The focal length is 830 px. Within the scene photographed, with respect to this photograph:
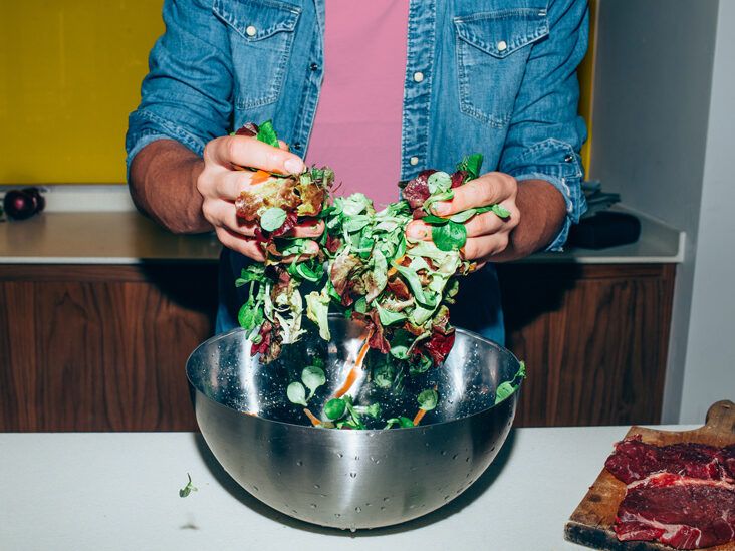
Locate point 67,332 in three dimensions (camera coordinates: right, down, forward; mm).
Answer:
(-795, 152, 2205)

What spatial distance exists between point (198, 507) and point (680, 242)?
1.65 metres

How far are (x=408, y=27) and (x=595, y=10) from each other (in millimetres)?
1730

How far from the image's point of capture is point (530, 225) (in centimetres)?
119

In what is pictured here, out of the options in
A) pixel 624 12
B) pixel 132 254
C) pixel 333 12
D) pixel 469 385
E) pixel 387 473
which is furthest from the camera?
pixel 624 12

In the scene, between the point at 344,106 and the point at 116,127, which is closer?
the point at 344,106

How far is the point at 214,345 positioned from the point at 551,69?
2.36 ft

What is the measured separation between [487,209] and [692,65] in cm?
145

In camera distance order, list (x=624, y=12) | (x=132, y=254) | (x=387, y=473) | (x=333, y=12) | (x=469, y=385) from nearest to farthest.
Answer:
(x=387, y=473), (x=469, y=385), (x=333, y=12), (x=132, y=254), (x=624, y=12)

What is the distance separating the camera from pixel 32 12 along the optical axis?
2.54 m

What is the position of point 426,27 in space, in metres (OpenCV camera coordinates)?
(0.09, -0.39, 1.30)

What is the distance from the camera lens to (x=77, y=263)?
7.02 ft

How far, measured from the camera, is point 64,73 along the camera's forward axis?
260 cm

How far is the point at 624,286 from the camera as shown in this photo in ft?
7.43

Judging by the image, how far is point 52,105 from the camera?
263 centimetres

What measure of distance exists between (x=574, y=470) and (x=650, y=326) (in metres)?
1.33

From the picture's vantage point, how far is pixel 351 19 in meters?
1.30

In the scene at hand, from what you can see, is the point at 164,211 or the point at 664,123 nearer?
the point at 164,211

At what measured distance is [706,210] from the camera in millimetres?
2105

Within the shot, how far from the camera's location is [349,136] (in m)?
1.35

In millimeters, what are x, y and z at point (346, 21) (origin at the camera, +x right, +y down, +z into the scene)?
(-32, -397, 1299)

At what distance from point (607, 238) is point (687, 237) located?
0.21 metres

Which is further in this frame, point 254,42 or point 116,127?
point 116,127
